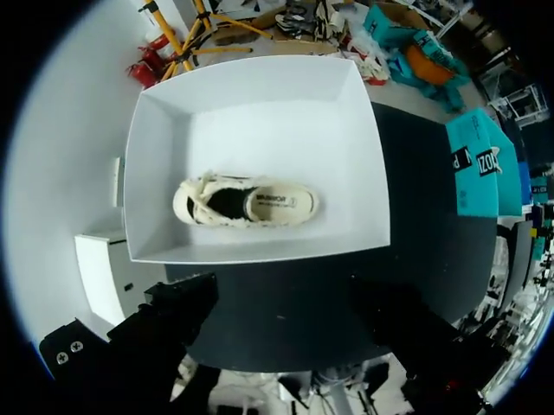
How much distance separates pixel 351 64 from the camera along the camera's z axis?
0.211 m

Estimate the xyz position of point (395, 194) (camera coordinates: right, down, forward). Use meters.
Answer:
(0.241, -0.044, 0.349)

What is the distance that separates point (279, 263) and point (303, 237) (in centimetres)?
6.9

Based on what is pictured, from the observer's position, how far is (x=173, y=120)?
324mm

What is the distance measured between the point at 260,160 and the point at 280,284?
0.247 meters

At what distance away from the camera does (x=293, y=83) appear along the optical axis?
276mm

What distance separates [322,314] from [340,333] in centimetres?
8.2

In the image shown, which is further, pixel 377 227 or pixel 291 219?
pixel 291 219

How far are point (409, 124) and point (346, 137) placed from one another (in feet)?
0.730

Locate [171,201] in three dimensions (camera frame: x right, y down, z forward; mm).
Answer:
(-239, -26, 332)

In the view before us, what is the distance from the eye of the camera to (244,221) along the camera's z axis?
23.9cm

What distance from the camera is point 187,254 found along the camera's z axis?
0.246 meters

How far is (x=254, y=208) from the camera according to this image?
0.319 meters

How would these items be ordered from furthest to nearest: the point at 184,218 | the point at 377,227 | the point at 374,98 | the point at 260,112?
the point at 374,98, the point at 260,112, the point at 184,218, the point at 377,227

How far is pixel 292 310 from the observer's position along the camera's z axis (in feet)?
1.139

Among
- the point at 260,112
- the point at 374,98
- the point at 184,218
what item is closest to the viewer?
the point at 184,218

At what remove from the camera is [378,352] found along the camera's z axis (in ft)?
1.170

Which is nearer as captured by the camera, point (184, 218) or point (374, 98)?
point (184, 218)

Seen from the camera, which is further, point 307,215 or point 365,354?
point 365,354

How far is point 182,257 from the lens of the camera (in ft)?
0.760

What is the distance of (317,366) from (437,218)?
0.500 metres

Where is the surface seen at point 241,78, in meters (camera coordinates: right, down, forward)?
(-0.075, -0.235, 0.246)

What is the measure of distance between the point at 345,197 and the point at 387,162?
0.443ft
